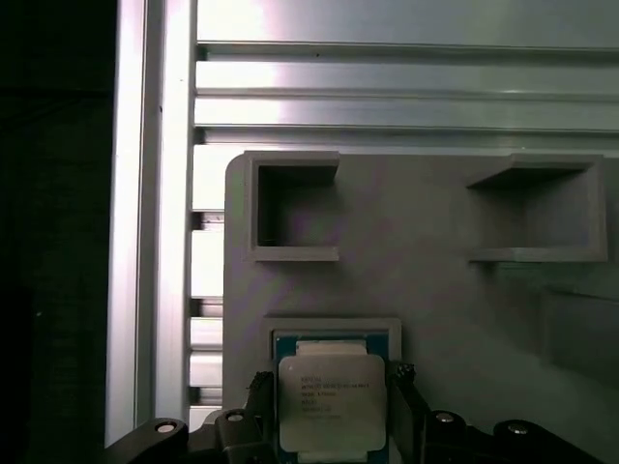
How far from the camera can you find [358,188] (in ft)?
0.566

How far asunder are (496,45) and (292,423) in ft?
0.634

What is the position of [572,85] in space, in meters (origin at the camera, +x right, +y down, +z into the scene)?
(0.126, -0.073, 0.182)

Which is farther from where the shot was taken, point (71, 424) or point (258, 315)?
point (71, 424)

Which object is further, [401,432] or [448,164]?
[448,164]

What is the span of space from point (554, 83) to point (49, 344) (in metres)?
1.199

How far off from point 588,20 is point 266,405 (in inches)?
8.87

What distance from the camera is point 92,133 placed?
3.347 feet

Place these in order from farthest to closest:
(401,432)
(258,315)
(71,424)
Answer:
(71,424), (258,315), (401,432)

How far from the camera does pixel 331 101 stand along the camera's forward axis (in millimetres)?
180

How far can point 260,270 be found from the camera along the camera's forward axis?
0.561 feet

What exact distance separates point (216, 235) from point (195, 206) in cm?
1.7

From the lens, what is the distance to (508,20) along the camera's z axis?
7.14 inches

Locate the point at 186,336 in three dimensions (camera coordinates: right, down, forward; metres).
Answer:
(-0.056, 0.046, 0.175)

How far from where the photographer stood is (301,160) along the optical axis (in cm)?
13.4

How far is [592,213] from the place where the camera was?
13.3 cm

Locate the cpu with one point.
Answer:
[333, 398]

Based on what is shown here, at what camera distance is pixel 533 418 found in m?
0.169
